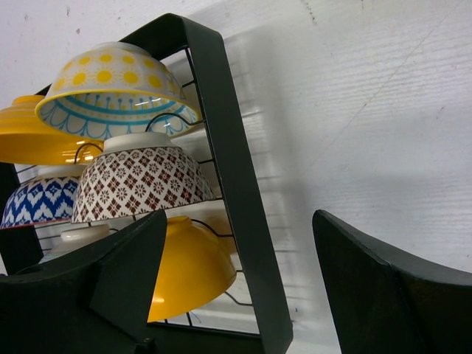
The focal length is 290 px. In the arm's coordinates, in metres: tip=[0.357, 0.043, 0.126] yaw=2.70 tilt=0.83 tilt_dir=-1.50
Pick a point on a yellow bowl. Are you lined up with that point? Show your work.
Yellow bowl: pixel (28, 141)
Going straight down, the gripper lands at: (304, 181)
Offset right in the picture ~ -0.284 m
Offset up in the picture ~ 0.032 m
Picture right, in the arm's axes = (cos(yaw), sin(yaw)) = (cos(2.70), sin(2.70)) = (-0.904, 0.427)
Picture up, in the arm's axes = (-sin(yaw), cos(yaw)) = (-0.427, -0.904)
Move = offset right * picture right + offset up * picture up = -0.284 * (-0.904, 0.427) + 0.032 * (-0.427, -0.904) = (0.243, -0.150) m
Target = tip + move = (0.357, 0.043) + (0.243, -0.150) = (0.600, -0.107) m
Length of the move = sqrt(0.243**2 + (-0.150)**2) = 0.286 m
Lined up (within 0.02 m)? 0.286 >= 0.02, so no
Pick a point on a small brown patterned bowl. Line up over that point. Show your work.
Small brown patterned bowl: pixel (143, 178)
Going straight down, the gripper lands at: (304, 181)
Offset right in the picture ~ -0.083 m
Offset up in the picture ~ 0.011 m
Picture right, in the arm's axes = (cos(yaw), sin(yaw)) = (cos(2.70), sin(2.70)) = (-0.904, 0.427)
Picture up, in the arm's axes = (-sin(yaw), cos(yaw)) = (-0.427, -0.904)
Move = offset right * picture right + offset up * picture up = -0.083 * (-0.904, 0.427) + 0.011 * (-0.427, -0.904) = (0.070, -0.045) m
Target = tip + move = (0.357, 0.043) + (0.070, -0.045) = (0.427, -0.002) m
Length of the move = sqrt(0.070**2 + (-0.045)**2) = 0.083 m
Already lined up (within 0.02 m)? 0.083 >= 0.02, so no
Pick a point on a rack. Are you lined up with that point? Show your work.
Rack: pixel (217, 107)
Going straight down, the gripper lands at: (304, 181)
Offset right in the picture ~ -0.048 m
Offset up in the picture ~ 0.059 m
Picture right, in the arm's axes = (cos(yaw), sin(yaw)) = (cos(2.70), sin(2.70)) = (-0.904, 0.427)
Picture up, in the arm's axes = (-sin(yaw), cos(yaw)) = (-0.427, -0.904)
Move = offset right * picture right + offset up * picture up = -0.048 * (-0.904, 0.427) + 0.059 * (-0.427, -0.904) = (0.018, -0.074) m
Target = tip + move = (0.357, 0.043) + (0.018, -0.074) = (0.375, -0.031) m
Length of the move = sqrt(0.018**2 + (-0.074)**2) = 0.076 m
Lined up (within 0.02 m)? 0.076 >= 0.02, so no
